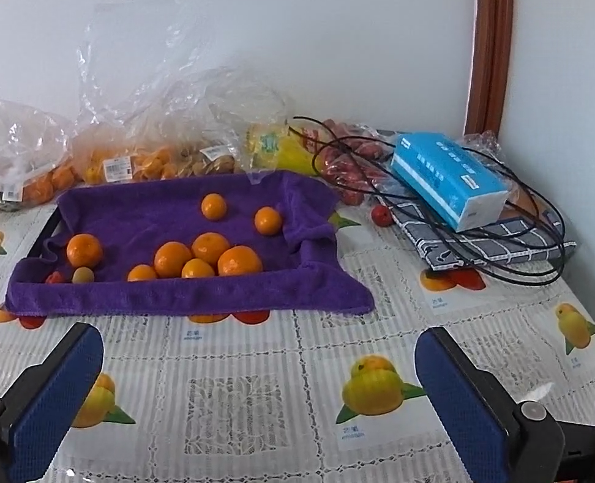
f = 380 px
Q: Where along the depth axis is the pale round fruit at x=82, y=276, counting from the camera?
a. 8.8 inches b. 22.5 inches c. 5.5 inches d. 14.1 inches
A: d
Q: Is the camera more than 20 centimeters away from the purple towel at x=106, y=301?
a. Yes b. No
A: a
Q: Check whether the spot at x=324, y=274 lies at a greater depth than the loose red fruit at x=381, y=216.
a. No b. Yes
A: a
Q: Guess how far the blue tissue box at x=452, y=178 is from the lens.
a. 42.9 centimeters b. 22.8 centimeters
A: a
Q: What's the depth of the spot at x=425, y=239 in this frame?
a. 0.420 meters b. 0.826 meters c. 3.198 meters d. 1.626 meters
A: a
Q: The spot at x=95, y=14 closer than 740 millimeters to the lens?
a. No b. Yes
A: b
